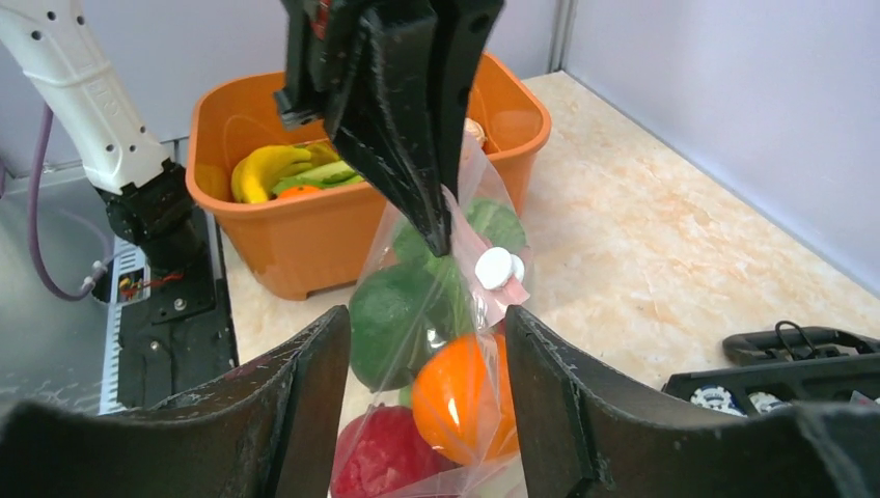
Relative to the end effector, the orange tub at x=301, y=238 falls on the left.
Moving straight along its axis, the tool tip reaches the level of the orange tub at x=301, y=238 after 21.8 centimetres.
